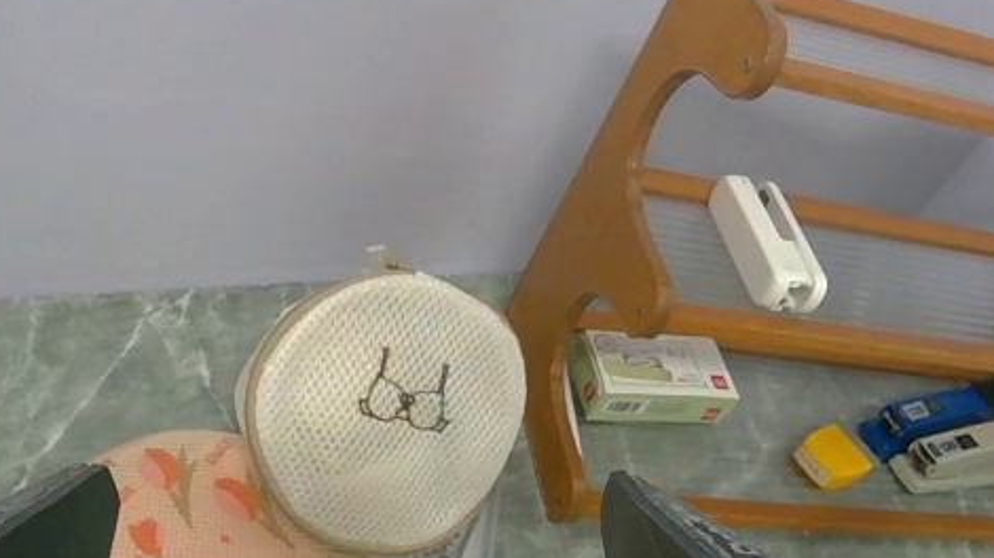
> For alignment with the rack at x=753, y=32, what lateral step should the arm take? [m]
right by 0.177 m
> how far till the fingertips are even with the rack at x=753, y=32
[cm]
32.9 cm
